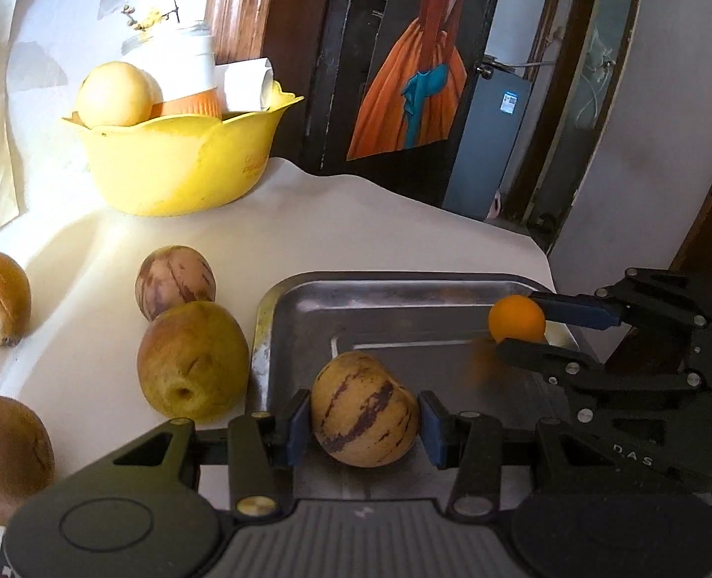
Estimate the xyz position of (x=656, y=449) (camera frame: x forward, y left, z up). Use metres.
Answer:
(0.096, -0.116, -0.060)

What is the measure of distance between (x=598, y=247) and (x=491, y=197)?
79.5 centimetres

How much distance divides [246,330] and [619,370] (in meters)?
0.898

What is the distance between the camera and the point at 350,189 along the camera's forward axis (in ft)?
1.244

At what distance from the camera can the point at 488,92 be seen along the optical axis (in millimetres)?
1375

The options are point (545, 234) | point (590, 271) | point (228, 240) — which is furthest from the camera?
point (545, 234)

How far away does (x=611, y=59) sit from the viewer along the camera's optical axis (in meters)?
1.397

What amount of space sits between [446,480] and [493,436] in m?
0.077

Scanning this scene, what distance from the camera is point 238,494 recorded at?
0.060 metres

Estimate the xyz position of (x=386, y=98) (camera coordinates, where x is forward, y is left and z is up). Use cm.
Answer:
(71.4, -6.4, 41.0)

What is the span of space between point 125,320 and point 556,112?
2.245m

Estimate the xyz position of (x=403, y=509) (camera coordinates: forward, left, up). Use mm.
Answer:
(54, -8, -37)

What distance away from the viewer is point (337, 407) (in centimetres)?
12.4

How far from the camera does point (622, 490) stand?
0.048 metres

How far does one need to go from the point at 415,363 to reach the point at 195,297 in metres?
0.124

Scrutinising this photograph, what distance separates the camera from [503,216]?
6.906 ft

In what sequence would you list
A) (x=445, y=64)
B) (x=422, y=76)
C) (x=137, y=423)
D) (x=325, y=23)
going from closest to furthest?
1. (x=137, y=423)
2. (x=325, y=23)
3. (x=422, y=76)
4. (x=445, y=64)

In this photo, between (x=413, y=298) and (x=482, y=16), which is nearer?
(x=413, y=298)

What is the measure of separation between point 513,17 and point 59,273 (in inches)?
90.72

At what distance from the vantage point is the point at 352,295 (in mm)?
232

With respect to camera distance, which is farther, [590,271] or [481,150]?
[481,150]

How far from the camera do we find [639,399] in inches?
4.56

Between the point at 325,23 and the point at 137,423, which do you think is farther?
the point at 325,23
